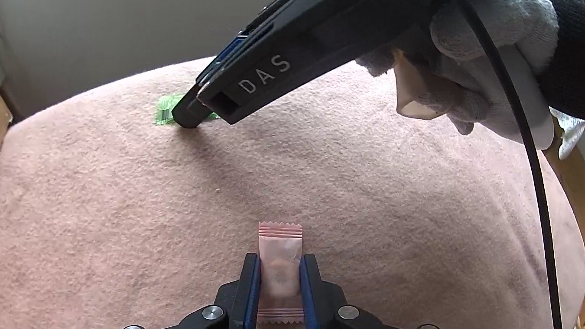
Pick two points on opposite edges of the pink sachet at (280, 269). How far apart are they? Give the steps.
True size ~ 4.9 cm
Edges: (280, 223), (281, 323)
Size in the image = sqrt((281 - 280)**2 + (323 - 223)**2) = 100 px
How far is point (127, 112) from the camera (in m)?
0.155
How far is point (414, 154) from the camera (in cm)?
18.1
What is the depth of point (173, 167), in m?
0.143
